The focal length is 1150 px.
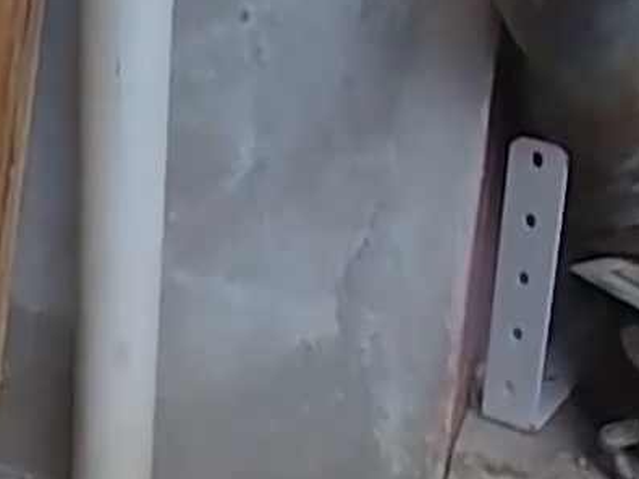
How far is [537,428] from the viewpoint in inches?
29.55

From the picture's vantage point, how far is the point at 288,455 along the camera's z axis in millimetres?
760

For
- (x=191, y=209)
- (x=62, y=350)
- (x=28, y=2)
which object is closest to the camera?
(x=28, y=2)

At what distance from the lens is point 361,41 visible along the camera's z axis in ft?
2.08

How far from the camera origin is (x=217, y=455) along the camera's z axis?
77.1cm

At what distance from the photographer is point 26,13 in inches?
25.07

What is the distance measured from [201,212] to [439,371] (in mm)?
175

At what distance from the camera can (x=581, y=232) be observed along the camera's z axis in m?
0.73

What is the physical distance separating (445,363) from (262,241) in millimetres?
134

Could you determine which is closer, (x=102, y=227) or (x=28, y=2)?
(x=28, y=2)

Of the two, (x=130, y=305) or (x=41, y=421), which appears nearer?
(x=130, y=305)

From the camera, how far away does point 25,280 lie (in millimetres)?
762

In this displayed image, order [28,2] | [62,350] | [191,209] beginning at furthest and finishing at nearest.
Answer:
1. [62,350]
2. [191,209]
3. [28,2]

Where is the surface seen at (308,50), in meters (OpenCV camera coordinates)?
(-0.006, -0.103, 0.628)

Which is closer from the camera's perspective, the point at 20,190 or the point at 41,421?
the point at 20,190

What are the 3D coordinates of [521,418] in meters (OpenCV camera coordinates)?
(0.133, 0.118, 0.752)

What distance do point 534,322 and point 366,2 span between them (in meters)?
0.23

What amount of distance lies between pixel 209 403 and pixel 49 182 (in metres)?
0.17

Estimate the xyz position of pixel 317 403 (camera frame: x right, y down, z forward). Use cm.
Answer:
(-0.1, 10.5, 74.2)

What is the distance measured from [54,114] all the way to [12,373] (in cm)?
19.1

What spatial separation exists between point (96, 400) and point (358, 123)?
0.795 feet

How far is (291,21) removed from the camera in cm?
63.1

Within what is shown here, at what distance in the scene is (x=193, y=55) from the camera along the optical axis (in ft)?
2.18
